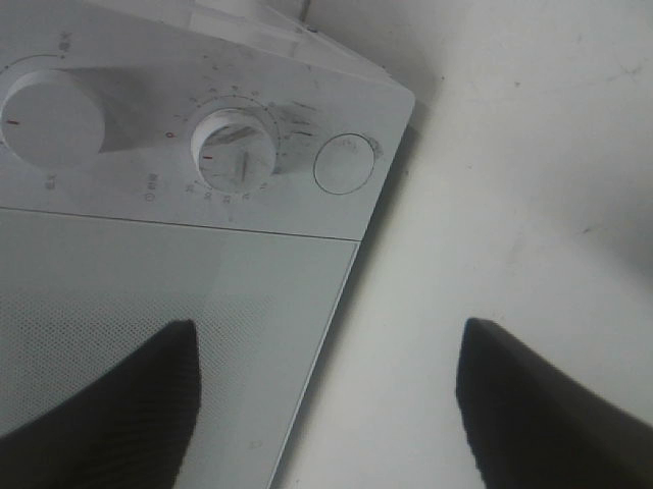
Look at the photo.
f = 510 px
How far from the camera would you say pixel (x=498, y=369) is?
98 mm

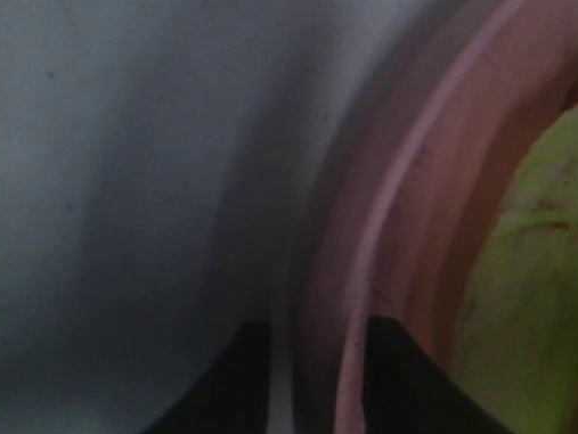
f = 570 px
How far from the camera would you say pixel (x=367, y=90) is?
124 mm

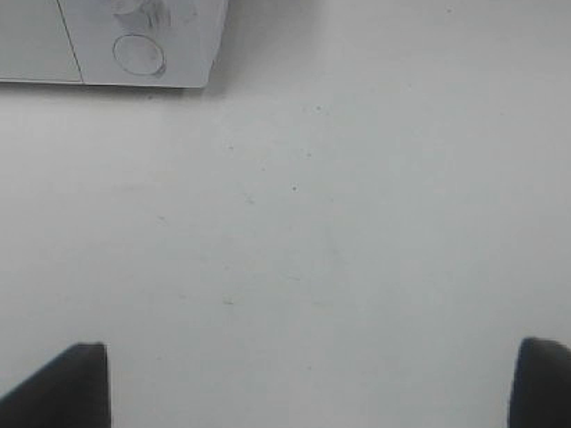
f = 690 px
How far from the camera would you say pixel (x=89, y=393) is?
108 mm

